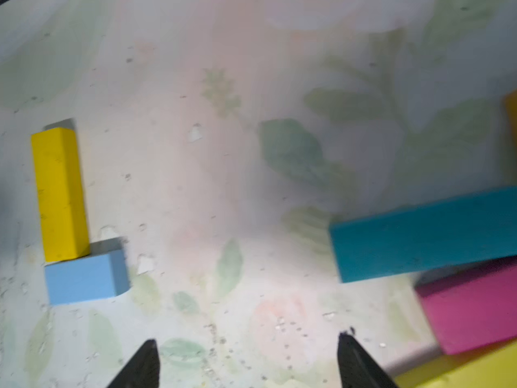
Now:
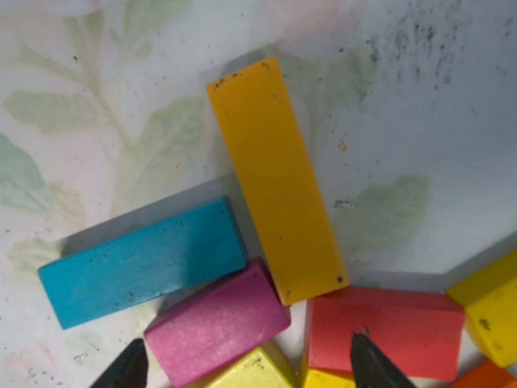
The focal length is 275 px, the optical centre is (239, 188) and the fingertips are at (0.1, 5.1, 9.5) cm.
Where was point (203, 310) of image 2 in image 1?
[490, 285]
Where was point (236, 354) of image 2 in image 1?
out of view
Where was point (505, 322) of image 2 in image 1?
out of view
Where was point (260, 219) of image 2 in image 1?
out of view
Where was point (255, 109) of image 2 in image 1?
out of view
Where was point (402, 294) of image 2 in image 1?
out of view
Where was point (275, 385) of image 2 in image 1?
out of view
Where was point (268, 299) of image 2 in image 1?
out of view
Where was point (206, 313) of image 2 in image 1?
[492, 288]
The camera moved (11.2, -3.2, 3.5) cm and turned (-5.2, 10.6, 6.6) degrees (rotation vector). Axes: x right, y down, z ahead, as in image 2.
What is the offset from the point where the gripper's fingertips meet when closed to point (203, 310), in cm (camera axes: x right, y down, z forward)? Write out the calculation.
In image 1: (490, 285)
Lens distortion: small
Corrected for the turn = (490, 285) rotated by (5.2, -10.6, -6.6) degrees = (412, 225)
Shift in x = 412 − 203 = 209 px
Pixels from centre = 412 − 239 = 173 px
Depth = (focal length × move right − pixels from centre × move ahead) ÷ shift = (275 × 11.2 − 173 × 3.5) ÷ 209 = (3080 − 605.5) ÷ 209 = 2474.5 ÷ 209 = 11.8 cm
Right of the camera ≈ -1.5 cm
Down from the camera ≈ 4.9 cm
From the fingertips = (right, down, depth) − fingertips = (-1.5, 4.9, 11.8) − (0.1, 5.1, 9.5) = (-1.6, -0.2, 2.3) cm
Would the fingertips close on that exact spot? no
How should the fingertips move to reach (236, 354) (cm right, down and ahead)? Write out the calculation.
In image 1: out of view, so can't triangulate
Depth by eye ≈ 12.1 cm
Right of the camera ≈ -0.2 cm
Down from the camera ≈ 6.8 cm
From the fingertips = (right, down, depth) − fingertips = (-0.2, 6.8, 12.1) − (0.1, 5.1, 9.5) = (-0.3, 1.7, 2.6) cm
Would the fingertips close on that exact spot? no
